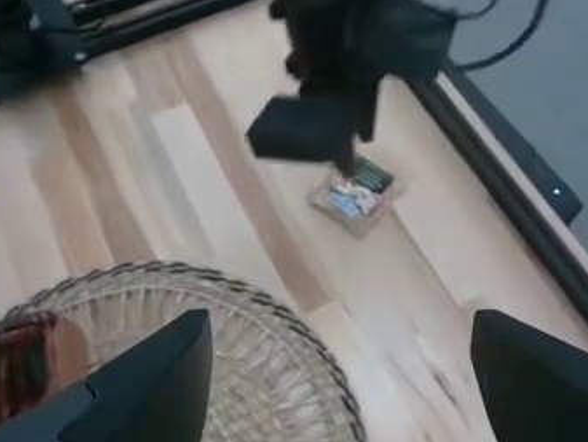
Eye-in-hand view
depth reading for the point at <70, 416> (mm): 64
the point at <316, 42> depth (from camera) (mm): 368
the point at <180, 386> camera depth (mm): 84
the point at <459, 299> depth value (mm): 520
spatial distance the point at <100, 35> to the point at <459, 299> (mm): 481
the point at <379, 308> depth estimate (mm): 514
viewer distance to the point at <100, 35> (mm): 637
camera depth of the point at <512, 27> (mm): 1855
